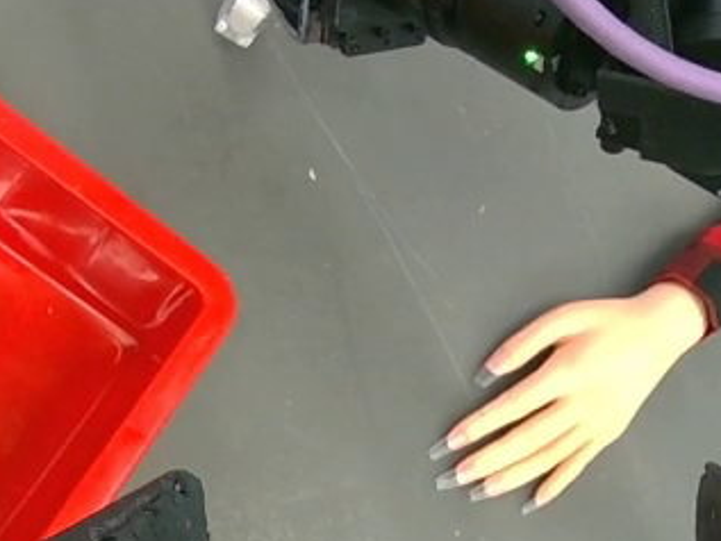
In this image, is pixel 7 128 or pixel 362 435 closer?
pixel 7 128

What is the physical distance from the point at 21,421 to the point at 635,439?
36.3cm

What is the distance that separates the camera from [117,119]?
0.459 m

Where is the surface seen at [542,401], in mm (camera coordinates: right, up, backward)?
(104, -74, -496)

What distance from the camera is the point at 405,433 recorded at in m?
0.475

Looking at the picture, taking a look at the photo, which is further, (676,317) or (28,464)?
(676,317)

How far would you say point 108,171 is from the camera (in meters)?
0.448

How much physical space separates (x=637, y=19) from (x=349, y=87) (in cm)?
26.4

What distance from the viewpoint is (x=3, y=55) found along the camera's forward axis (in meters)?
0.444

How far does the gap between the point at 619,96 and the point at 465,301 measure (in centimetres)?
23.9

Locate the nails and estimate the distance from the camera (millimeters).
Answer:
(446, 446), 481 millimeters

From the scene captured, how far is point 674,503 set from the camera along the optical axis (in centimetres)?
54.9

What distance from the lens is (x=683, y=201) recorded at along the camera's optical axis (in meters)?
0.646

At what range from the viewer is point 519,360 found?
50.6cm

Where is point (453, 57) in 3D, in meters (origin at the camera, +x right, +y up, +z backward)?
(0.061, 0.134, -0.581)

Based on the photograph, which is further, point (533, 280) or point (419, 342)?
point (533, 280)

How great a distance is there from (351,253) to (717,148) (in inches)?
9.66

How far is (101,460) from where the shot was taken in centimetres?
32.5
